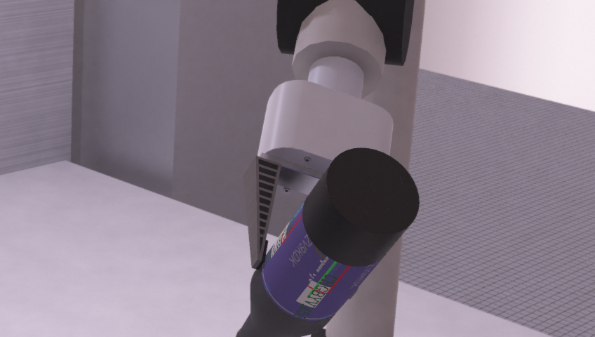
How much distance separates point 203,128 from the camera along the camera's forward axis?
2.322 m

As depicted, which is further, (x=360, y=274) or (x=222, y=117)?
(x=222, y=117)

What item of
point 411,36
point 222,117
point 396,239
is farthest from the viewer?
point 222,117

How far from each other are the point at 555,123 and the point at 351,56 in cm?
495.8

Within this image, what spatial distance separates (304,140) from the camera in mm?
959

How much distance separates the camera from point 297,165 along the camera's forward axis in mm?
966

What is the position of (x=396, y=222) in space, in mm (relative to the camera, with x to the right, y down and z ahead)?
(59, 32, 836)

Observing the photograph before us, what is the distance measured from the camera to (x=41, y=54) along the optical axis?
2.299 metres

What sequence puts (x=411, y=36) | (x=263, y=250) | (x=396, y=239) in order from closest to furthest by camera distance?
(x=396, y=239) → (x=263, y=250) → (x=411, y=36)

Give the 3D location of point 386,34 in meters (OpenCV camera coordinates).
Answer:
(0.066, -0.098, 1.042)

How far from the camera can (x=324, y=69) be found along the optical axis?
1017 mm

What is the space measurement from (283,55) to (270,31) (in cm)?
5.9

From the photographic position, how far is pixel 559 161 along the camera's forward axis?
17.504ft

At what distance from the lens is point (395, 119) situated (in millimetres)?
1309

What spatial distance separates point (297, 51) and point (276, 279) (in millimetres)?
203

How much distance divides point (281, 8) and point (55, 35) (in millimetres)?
1325

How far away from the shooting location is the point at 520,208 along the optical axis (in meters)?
4.750

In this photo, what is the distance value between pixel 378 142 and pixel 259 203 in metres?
0.101

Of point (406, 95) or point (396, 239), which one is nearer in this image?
point (396, 239)

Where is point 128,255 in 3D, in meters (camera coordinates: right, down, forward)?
(-0.238, 0.122, 1.990)

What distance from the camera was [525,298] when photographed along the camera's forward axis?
156.57 inches

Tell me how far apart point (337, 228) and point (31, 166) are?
1.578 meters
